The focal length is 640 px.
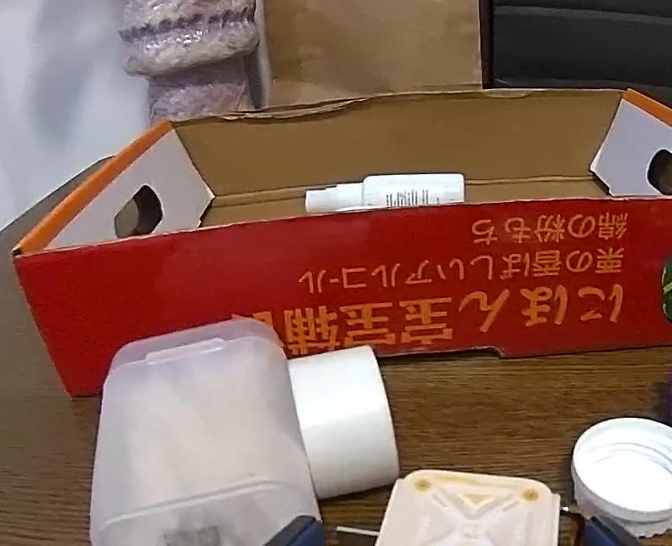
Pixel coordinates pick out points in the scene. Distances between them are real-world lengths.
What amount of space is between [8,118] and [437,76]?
0.555 metres

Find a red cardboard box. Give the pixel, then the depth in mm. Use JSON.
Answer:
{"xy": [409, 307], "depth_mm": 241}

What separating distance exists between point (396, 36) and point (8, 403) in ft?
1.455

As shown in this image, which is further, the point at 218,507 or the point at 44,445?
the point at 44,445

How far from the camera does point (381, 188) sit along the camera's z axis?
1.257 feet

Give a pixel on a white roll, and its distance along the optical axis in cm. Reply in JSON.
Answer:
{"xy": [341, 422], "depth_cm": 17.4}

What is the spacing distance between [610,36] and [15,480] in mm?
521

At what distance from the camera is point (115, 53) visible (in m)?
0.685

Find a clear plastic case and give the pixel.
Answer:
[188,452]

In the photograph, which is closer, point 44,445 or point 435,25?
point 44,445

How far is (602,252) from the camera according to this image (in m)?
0.225

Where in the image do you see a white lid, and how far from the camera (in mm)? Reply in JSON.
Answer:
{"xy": [635, 477], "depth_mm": 164}

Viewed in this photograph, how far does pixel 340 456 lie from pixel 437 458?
0.155ft

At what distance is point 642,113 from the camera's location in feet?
1.243

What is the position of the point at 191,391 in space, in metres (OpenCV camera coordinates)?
(-0.045, 0.035, 0.191)

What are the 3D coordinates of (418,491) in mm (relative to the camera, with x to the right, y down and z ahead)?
(20, 54, 151)

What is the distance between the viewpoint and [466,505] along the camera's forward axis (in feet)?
0.472

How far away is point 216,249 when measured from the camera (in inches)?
9.06

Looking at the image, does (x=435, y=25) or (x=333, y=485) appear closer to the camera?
(x=333, y=485)

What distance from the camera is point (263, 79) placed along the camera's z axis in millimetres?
674

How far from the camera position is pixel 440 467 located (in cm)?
20.2

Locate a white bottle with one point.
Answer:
(387, 193)
